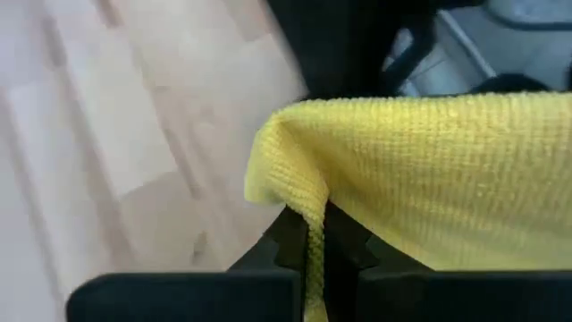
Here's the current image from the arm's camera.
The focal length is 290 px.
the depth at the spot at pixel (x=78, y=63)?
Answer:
It's about 198 mm away.
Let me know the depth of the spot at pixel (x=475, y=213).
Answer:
That's 90 mm.
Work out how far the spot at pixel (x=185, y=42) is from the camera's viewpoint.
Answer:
I'd estimate 198 mm.
